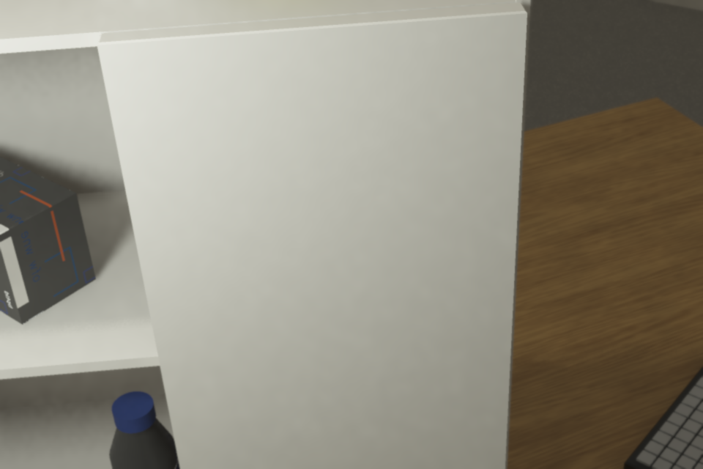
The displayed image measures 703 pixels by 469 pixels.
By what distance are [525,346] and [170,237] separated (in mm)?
835

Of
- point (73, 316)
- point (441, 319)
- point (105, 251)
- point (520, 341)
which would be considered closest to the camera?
point (441, 319)

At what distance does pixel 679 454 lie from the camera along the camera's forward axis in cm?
117.2

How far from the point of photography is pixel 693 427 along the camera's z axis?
120.5 cm

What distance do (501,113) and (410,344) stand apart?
168mm

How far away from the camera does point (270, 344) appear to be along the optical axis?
0.660 m

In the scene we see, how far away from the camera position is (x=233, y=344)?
65.8cm

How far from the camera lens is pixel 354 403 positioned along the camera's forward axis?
2.273ft

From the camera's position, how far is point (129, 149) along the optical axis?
57.6cm

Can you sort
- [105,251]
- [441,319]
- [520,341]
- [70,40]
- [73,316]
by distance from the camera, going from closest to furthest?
[70,40], [441,319], [73,316], [105,251], [520,341]

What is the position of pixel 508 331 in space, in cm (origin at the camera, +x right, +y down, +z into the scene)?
(10.0, 6.2, 66.9)

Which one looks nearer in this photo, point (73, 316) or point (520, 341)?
point (73, 316)

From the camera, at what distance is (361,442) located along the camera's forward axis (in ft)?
2.341

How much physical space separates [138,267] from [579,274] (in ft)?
2.852

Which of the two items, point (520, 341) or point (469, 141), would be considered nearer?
point (469, 141)

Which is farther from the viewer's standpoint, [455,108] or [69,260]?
[69,260]

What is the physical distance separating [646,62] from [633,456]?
268.6 cm

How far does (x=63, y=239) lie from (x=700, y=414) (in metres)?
0.814

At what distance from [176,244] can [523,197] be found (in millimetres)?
1116

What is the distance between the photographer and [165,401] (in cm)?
96.9

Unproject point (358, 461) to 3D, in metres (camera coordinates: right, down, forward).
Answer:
(0.005, 0.156, 0.723)

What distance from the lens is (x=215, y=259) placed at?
62.1 cm

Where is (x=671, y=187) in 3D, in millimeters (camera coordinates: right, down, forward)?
(507, -75, 1667)
